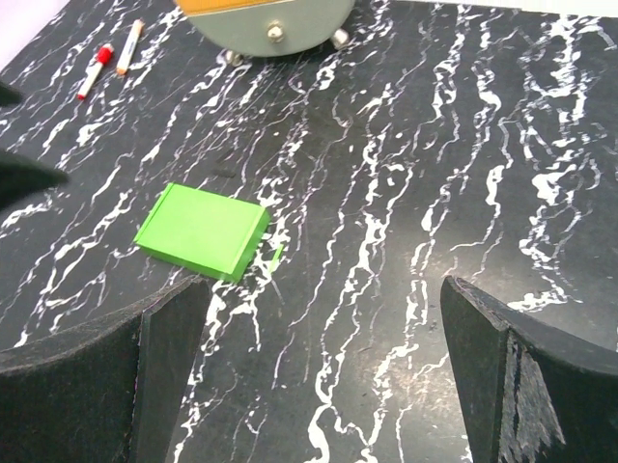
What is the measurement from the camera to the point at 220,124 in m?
0.57

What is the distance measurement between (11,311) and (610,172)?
0.67 m

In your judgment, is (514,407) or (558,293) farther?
(558,293)

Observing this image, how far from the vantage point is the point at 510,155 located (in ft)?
1.47

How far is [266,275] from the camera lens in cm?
44.4

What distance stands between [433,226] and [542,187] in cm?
12.3

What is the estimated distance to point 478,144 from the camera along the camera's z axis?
464 mm

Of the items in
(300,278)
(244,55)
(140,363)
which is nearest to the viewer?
(140,363)

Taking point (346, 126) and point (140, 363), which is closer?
point (140, 363)

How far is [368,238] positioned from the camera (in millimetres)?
438

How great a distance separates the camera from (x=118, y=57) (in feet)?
2.28

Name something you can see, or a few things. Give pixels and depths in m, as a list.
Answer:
- box (201, 231): 0.458 m

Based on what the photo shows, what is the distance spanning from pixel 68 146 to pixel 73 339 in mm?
612

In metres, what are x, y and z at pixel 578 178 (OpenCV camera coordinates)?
(0.283, -0.055, 0.415)

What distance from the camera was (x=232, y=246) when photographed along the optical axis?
44.2 cm

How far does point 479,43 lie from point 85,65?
60.8 cm

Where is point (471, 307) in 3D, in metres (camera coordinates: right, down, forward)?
(0.044, 0.021, 0.110)

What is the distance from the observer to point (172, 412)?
4.83 inches
